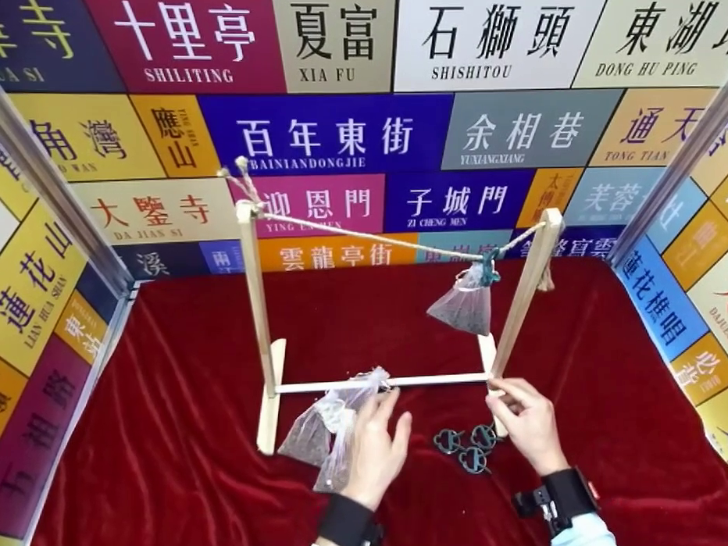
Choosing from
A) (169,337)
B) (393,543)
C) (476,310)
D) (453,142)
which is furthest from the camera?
(169,337)

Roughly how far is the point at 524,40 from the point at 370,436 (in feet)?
2.067

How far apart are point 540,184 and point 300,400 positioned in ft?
2.190

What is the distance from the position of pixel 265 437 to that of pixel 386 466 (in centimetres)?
29.3

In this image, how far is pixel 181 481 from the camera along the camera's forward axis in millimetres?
695

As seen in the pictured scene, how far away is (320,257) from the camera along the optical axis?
100.5cm

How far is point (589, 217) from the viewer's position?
3.143 feet

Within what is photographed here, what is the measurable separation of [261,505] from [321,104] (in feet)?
2.177

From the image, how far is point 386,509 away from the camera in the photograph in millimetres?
646

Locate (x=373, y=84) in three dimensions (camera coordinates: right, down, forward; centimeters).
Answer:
(1.7, -30.2, 66.9)

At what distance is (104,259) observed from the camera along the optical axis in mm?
946

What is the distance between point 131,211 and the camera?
875 mm

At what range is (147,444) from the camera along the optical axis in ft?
2.423

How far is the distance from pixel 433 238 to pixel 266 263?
0.406 metres

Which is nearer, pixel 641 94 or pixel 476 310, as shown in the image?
pixel 476 310

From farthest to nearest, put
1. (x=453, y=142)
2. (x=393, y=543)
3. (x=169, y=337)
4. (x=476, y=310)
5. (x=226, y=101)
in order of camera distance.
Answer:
(x=169, y=337) → (x=453, y=142) → (x=226, y=101) → (x=393, y=543) → (x=476, y=310)

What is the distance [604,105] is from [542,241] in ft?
1.513

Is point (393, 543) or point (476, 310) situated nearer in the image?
point (476, 310)

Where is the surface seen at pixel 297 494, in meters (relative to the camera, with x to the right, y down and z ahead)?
(-0.108, 0.362, 0.674)

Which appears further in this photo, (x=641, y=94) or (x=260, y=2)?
(x=641, y=94)

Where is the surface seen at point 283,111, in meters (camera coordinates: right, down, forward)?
(-0.134, -0.271, 0.710)

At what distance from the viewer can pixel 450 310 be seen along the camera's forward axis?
22.34 inches

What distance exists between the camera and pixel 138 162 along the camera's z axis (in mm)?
786
